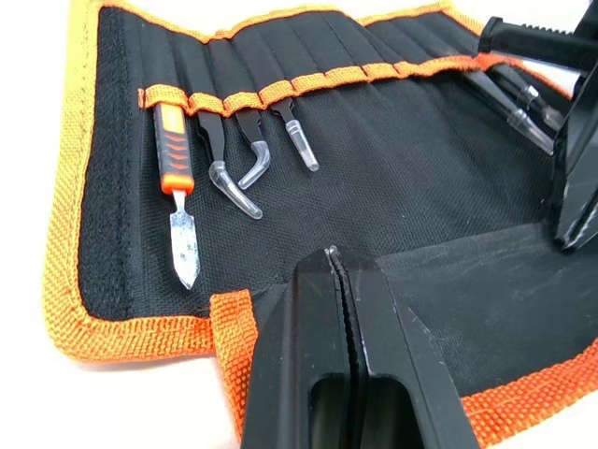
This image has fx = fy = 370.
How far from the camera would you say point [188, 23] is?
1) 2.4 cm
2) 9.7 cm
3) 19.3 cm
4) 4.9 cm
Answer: 3) 19.3 cm
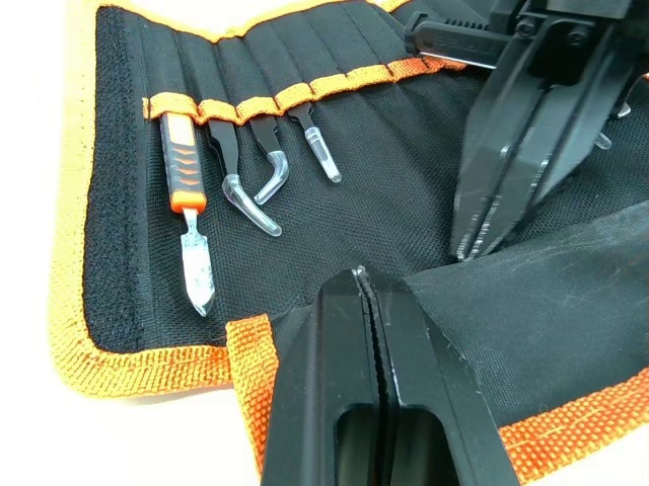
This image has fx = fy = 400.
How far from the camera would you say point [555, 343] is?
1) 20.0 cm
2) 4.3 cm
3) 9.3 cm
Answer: 3) 9.3 cm
